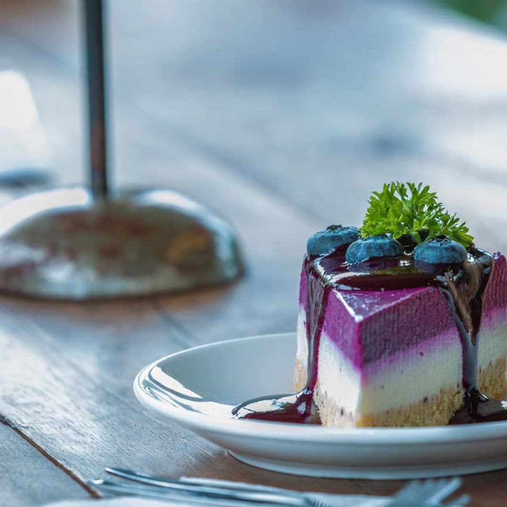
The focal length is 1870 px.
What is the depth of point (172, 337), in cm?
66.1
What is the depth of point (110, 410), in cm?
56.6
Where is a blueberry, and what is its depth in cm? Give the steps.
Location: (372, 249)
Endpoints: (345, 254), (399, 244)
Span in the image = sqrt((399 - 345)^2 + (254 - 244)^2) = 55 px
True span: about 1.5 cm
Depth = focal length * true span / span in the image = 1870 * 1.5 / 55 = 51.0 cm
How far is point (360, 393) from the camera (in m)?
0.48
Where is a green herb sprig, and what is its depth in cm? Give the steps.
Location: (411, 215)
Endpoints: (369, 206), (468, 228)
Span in the image = sqrt((468 - 369)^2 + (228 - 206)^2) = 101 px
True span: about 2.8 cm
Depth = focal length * true span / span in the image = 1870 * 2.8 / 101 = 51.8 cm
